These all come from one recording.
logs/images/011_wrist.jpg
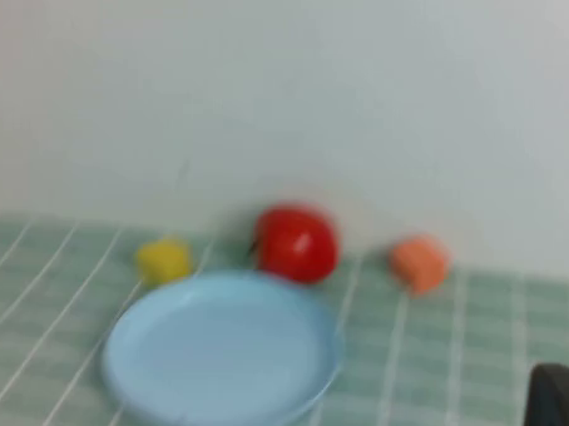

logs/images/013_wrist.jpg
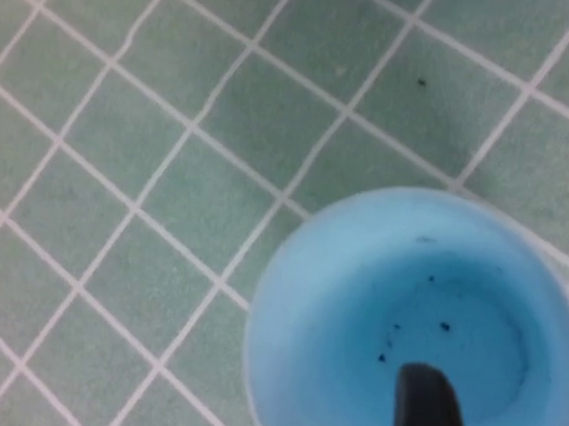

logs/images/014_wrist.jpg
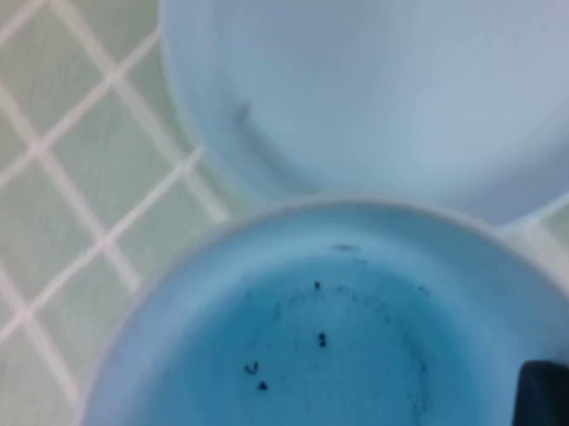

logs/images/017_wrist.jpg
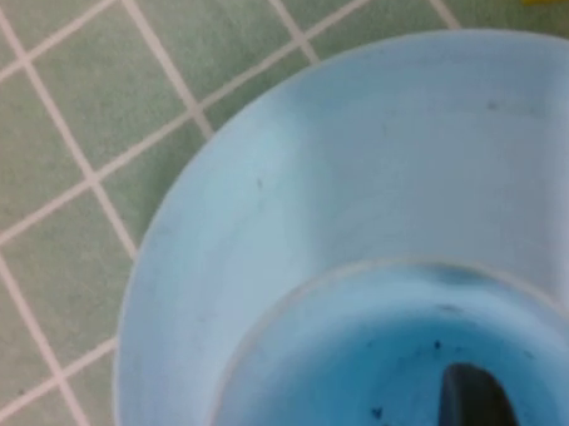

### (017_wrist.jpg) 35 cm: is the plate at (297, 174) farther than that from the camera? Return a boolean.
False

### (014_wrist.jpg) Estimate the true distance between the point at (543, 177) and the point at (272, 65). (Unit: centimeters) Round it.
~11 cm

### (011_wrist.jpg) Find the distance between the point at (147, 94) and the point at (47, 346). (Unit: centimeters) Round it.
~24 cm

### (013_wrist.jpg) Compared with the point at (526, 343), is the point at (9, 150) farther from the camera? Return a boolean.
True

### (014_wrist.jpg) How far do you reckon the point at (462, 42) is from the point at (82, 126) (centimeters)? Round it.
About 16 cm, straight-line.

